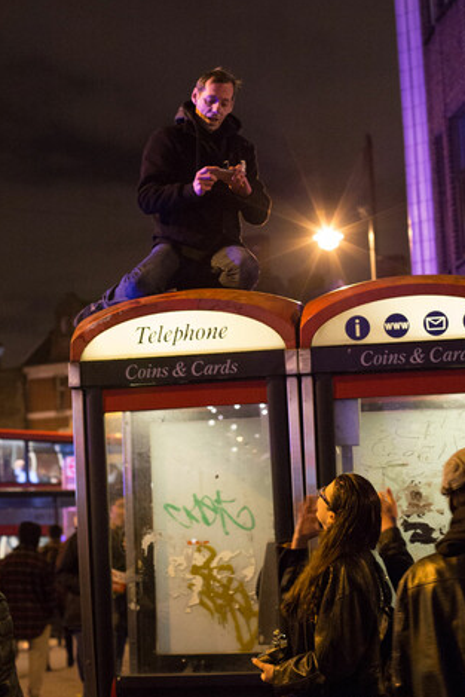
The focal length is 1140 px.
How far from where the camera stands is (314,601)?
456 centimetres

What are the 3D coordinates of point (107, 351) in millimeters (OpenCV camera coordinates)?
(-715, 17, 6497)

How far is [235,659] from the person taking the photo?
6.71 meters

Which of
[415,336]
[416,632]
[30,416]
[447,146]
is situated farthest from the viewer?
[30,416]

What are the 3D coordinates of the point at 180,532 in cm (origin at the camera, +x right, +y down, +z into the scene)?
(-31, 110, 681)

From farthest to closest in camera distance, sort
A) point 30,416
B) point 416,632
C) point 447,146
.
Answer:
point 30,416 → point 447,146 → point 416,632

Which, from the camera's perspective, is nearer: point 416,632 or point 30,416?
point 416,632

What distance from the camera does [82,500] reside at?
21.0ft

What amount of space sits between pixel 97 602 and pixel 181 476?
0.97 m

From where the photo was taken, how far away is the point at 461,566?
3622 mm

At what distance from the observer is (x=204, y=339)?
21.0 ft

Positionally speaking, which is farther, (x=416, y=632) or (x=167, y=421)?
(x=167, y=421)

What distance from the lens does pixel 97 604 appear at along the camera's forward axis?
6360 mm

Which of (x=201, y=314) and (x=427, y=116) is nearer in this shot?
(x=201, y=314)

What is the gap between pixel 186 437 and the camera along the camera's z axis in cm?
699

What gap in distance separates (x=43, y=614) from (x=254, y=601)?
660 cm

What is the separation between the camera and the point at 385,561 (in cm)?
569

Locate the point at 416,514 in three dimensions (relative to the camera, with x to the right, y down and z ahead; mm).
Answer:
(1072, 968, 6700)

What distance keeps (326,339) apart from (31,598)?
7489mm

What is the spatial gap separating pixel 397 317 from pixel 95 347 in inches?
67.5

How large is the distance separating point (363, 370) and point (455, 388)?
0.50 metres

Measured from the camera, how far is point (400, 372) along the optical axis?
625cm

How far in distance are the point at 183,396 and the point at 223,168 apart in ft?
4.45
